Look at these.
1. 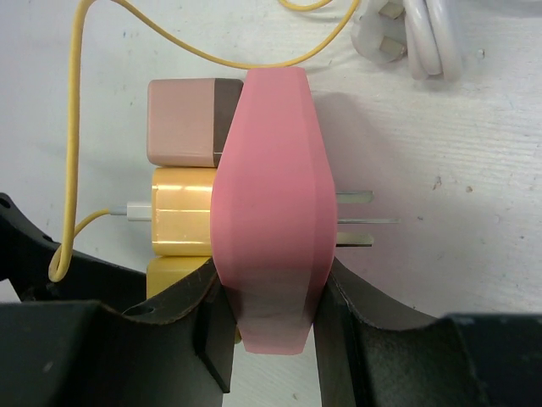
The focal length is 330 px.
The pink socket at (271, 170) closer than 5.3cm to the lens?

No.

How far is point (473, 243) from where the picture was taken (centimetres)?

16.5cm.

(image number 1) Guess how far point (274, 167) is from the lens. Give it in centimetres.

8.8cm.

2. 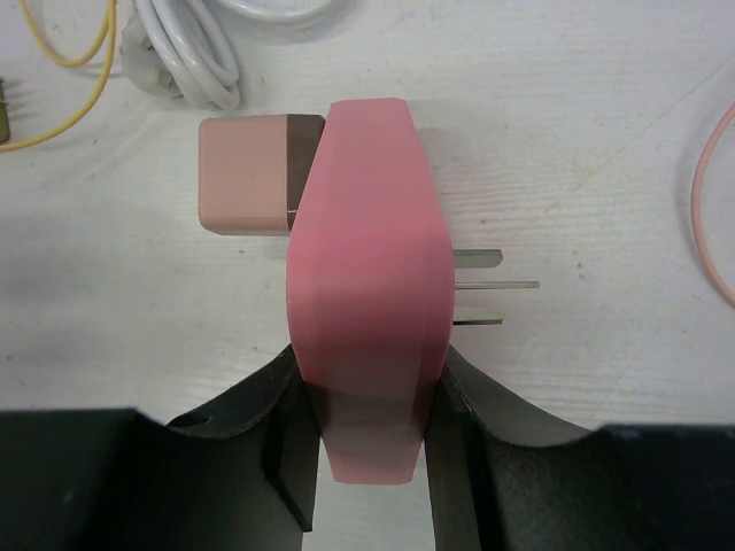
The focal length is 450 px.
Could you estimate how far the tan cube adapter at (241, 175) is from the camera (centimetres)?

15.3cm.

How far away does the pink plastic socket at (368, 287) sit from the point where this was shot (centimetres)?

8.1cm.

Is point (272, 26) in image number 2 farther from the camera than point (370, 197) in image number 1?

Yes.

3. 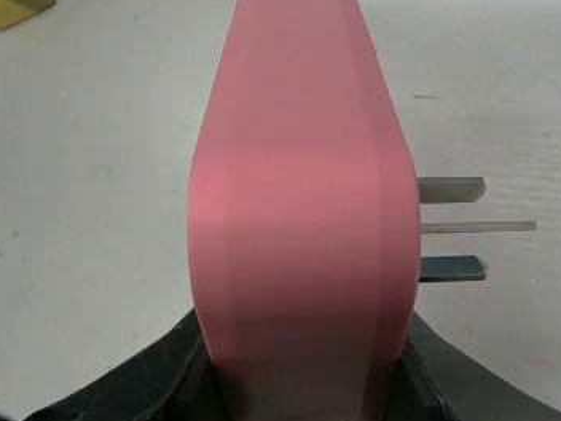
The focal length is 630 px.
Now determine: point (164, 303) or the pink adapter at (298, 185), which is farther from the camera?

Point (164, 303).

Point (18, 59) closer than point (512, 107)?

No.

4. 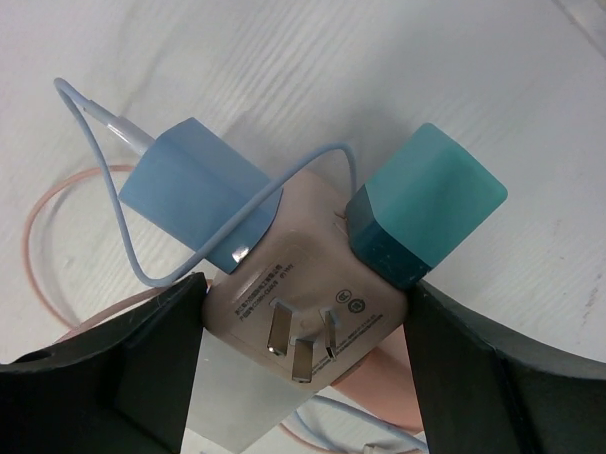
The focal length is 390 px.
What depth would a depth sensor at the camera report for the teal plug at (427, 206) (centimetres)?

11.7cm.

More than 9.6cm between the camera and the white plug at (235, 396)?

Yes.

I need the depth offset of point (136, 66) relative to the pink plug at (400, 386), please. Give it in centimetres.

3.9cm.

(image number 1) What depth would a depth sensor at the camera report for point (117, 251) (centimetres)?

30.8cm.

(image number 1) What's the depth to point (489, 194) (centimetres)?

16.1cm.

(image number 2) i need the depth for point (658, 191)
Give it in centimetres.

18.5cm.

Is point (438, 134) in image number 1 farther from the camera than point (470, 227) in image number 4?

Yes.

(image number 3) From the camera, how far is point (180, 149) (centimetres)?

31.1cm.

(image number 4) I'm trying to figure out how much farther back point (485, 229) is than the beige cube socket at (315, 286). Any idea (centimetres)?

7.1cm.

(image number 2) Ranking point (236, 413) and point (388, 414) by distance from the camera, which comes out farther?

Point (388, 414).

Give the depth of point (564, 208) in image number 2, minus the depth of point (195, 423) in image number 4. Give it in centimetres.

2.8cm.

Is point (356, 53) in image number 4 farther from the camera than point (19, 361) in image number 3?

No.

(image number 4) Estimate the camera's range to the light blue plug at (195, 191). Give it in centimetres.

12.0cm.

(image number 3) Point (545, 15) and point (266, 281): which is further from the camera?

Point (545, 15).

